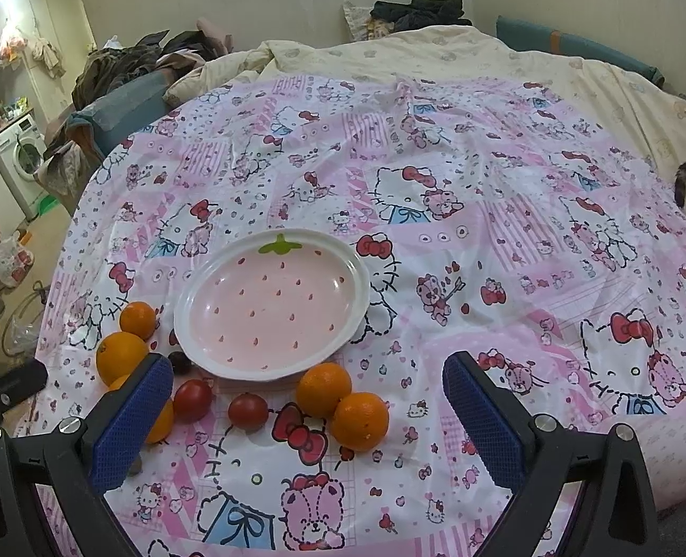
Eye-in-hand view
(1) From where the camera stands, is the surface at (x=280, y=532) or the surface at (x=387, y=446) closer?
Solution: surface at (x=280, y=532)
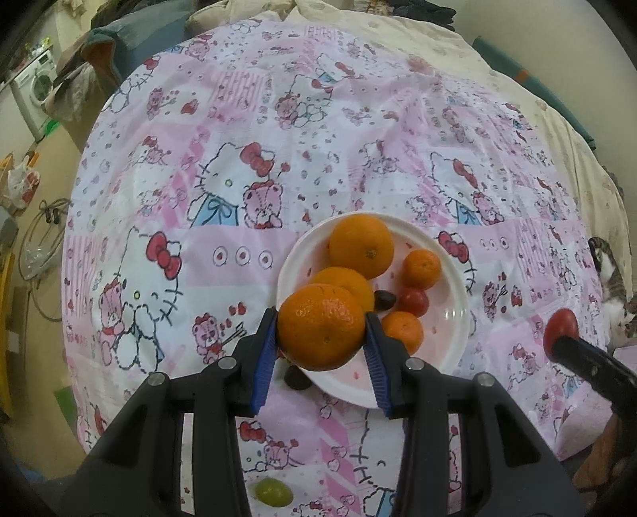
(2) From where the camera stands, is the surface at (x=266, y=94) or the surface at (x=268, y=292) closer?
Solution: surface at (x=268, y=292)
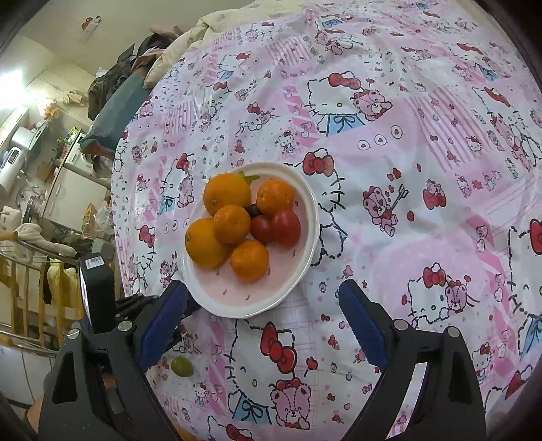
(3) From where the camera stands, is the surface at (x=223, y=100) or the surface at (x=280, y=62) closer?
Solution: surface at (x=280, y=62)
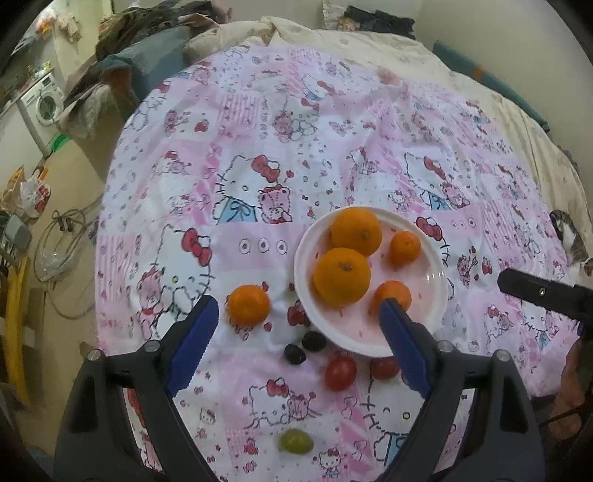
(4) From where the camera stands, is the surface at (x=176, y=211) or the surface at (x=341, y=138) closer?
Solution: surface at (x=176, y=211)
